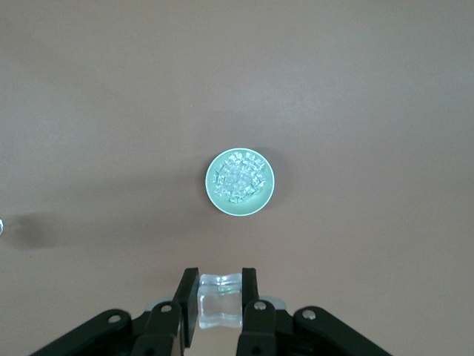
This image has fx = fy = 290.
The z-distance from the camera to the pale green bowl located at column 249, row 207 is 58 cm.
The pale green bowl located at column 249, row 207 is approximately 14 cm in width.
